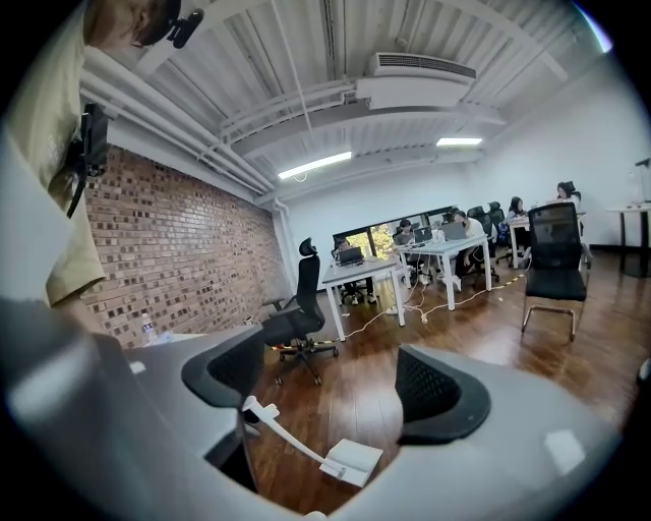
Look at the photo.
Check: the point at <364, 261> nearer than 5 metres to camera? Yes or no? Yes.
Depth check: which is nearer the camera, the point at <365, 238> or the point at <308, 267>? The point at <308, 267>.
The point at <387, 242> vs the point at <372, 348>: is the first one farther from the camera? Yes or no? Yes.
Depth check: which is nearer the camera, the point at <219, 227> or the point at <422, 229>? The point at <219, 227>.
